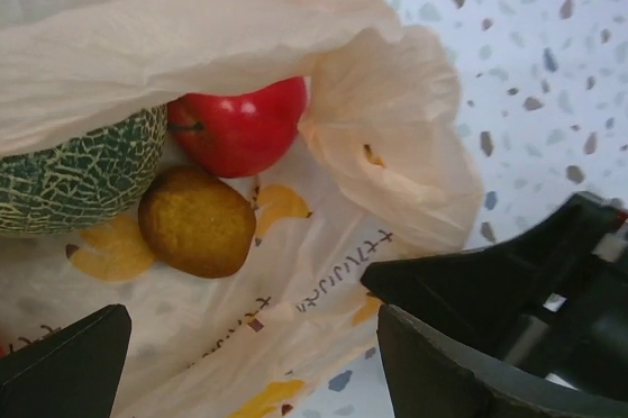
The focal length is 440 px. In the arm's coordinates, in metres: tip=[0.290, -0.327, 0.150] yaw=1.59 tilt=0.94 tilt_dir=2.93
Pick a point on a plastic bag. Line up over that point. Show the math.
Plastic bag: pixel (27, 61)
Where the gripper would land: (198, 295)
Gap right in the image ≈ -0.066 m
Gap up in the image ≈ 0.071 m
Image right, in the arm's axes = (cos(yaw), sin(yaw)) = (cos(1.59), sin(1.59)) = (-0.019, 1.000)
Image up, in the arm's axes = (-sin(yaw), cos(yaw)) = (-1.000, -0.019)
Move = gap right × image right + gap up × image up = -0.066 × (-0.019, 1.000) + 0.071 × (-1.000, -0.019) = (-0.070, -0.067) m
Target = tip + move = (0.290, -0.327) + (-0.070, -0.067) = (0.220, -0.394) m
Distance to move = √((-0.070)² + (-0.067)²) = 0.097 m
Lined up to begin with (within 0.02 m)? 0.097 ≥ 0.02, so no
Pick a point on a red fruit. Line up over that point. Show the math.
Red fruit: pixel (235, 136)
Where the gripper would land: (198, 295)
Gap right in the image ≈ 0.011 m
Gap up in the image ≈ 0.084 m
Image right, in the arm's axes = (cos(yaw), sin(yaw)) = (cos(1.59), sin(1.59)) = (-0.019, 1.000)
Image up, in the arm's axes = (-sin(yaw), cos(yaw)) = (-1.000, -0.019)
Move = gap right × image right + gap up × image up = 0.011 × (-0.019, 1.000) + 0.084 × (-1.000, -0.019) = (-0.084, 0.009) m
Target = tip + move = (0.290, -0.327) + (-0.084, 0.009) = (0.206, -0.318) m
Distance to move = √((-0.084)² + 0.009²) = 0.084 m
Lined up to begin with (within 0.02 m)? 0.084 ≥ 0.02, so no
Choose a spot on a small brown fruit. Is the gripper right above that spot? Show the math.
Small brown fruit: pixel (197, 224)
Where the gripper would land: (198, 295)
Gap right in the image ≈ -0.006 m
Gap up in the image ≈ 0.040 m
Image right, in the arm's axes = (cos(yaw), sin(yaw)) = (cos(1.59), sin(1.59)) = (-0.019, 1.000)
Image up, in the arm's axes = (-sin(yaw), cos(yaw)) = (-1.000, -0.019)
Move = gap right × image right + gap up × image up = -0.006 × (-0.019, 1.000) + 0.040 × (-1.000, -0.019) = (-0.040, -0.007) m
Target = tip + move = (0.290, -0.327) + (-0.040, -0.007) = (0.250, -0.334) m
Distance to move = √((-0.040)² + (-0.007)²) = 0.041 m
Lined up (within 0.02 m)? 0.041 ≥ 0.02, so no
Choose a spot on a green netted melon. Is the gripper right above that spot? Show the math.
Green netted melon: pixel (70, 187)
Where the gripper would land: (198, 295)
Gap right in the image ≈ -0.061 m
Gap up in the image ≈ 0.047 m
Image right, in the arm's axes = (cos(yaw), sin(yaw)) = (cos(1.59), sin(1.59)) = (-0.019, 1.000)
Image up, in the arm's axes = (-sin(yaw), cos(yaw)) = (-1.000, -0.019)
Move = gap right × image right + gap up × image up = -0.061 × (-0.019, 1.000) + 0.047 × (-1.000, -0.019) = (-0.046, -0.062) m
Target = tip + move = (0.290, -0.327) + (-0.046, -0.062) = (0.244, -0.389) m
Distance to move = √((-0.046)² + (-0.062)²) = 0.077 m
Lined up (within 0.02 m)? 0.077 ≥ 0.02, so no
